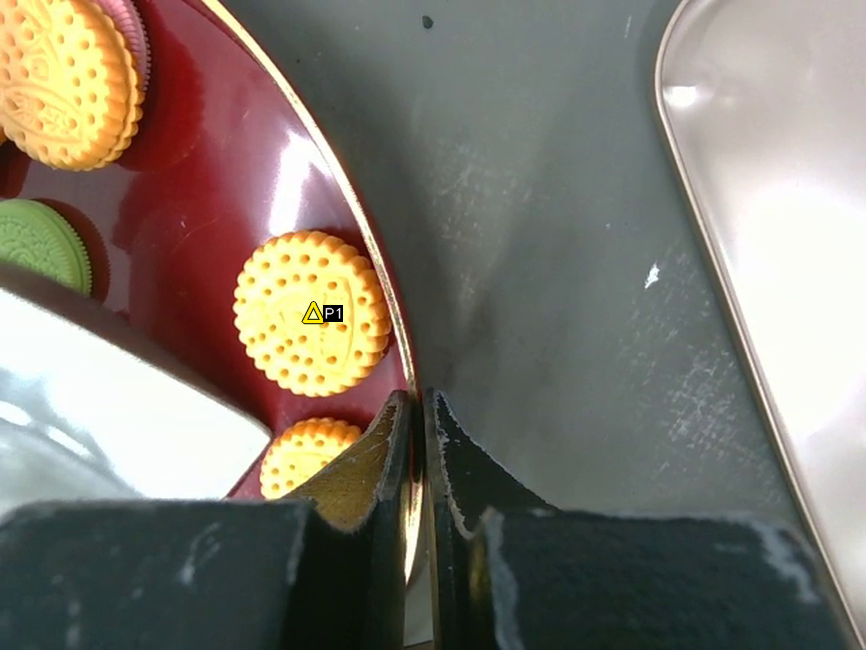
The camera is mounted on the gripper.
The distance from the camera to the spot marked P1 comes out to 14.1cm.
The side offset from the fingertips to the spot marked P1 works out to 2.8cm to the left.
